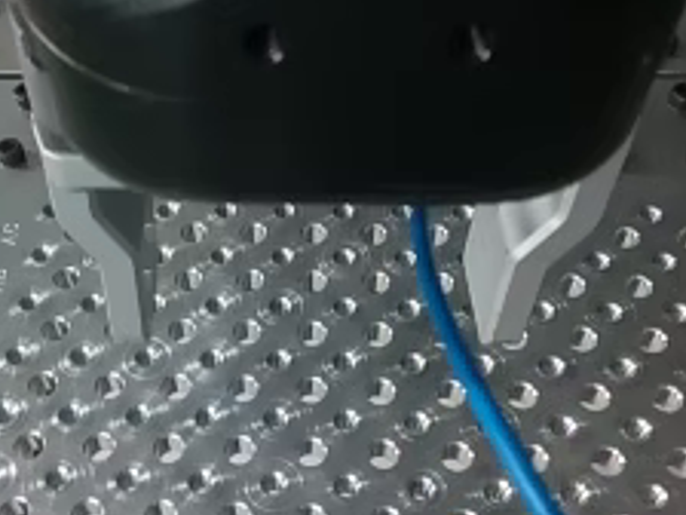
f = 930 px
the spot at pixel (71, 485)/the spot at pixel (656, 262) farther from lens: the spot at pixel (656, 262)
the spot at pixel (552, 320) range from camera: 29.1 centimeters
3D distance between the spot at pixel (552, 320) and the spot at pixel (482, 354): 2.6 centimeters
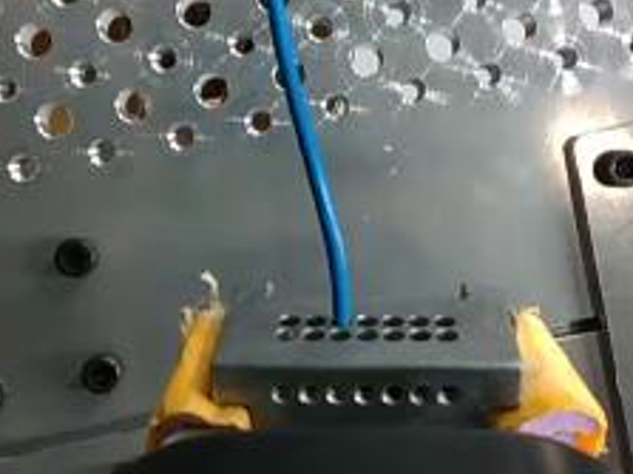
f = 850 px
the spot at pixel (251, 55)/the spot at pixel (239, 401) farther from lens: the spot at pixel (251, 55)
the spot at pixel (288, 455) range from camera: 8.1 centimeters
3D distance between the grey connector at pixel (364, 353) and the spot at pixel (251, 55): 12.4 centimeters
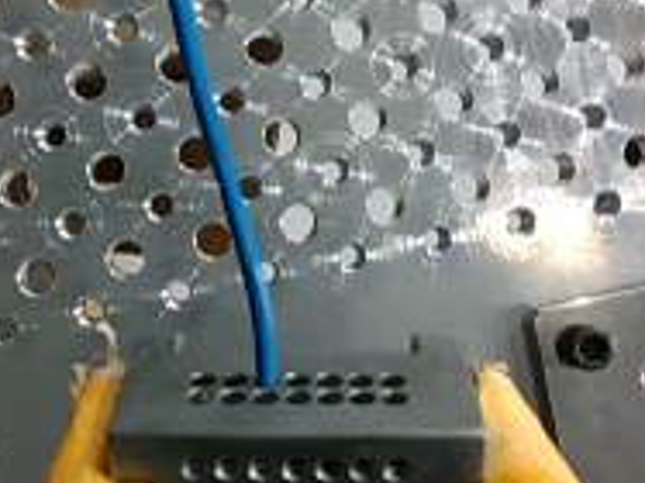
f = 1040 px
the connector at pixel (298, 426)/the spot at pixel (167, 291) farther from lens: the spot at pixel (167, 291)
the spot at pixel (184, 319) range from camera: 23.3 centimeters
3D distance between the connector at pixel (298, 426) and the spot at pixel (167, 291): 12.8 centimeters
